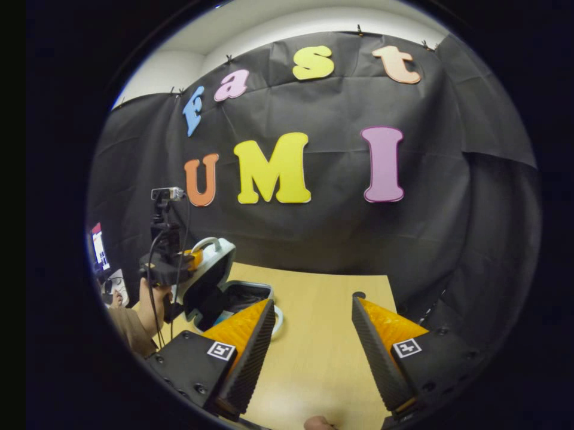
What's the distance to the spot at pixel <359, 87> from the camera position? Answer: I'd estimate 627 mm.
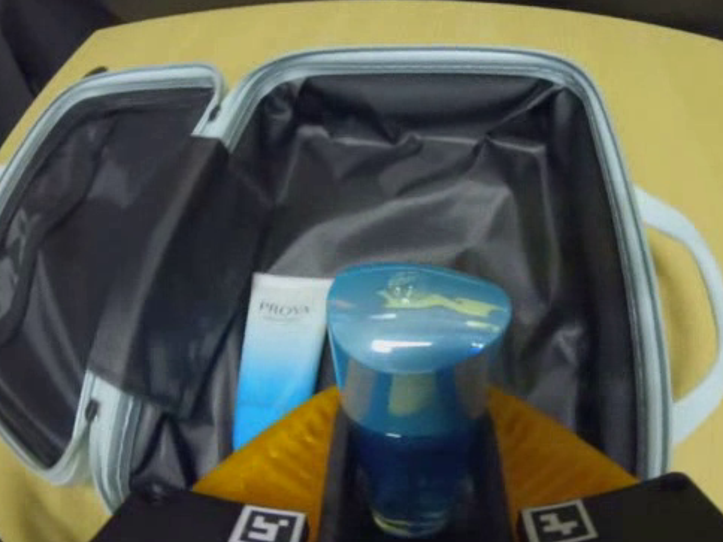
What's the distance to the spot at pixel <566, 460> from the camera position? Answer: I'd estimate 99 mm.
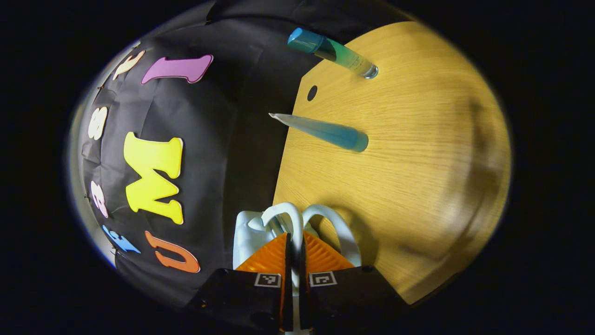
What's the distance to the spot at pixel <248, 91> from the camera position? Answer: I'd estimate 363 mm.
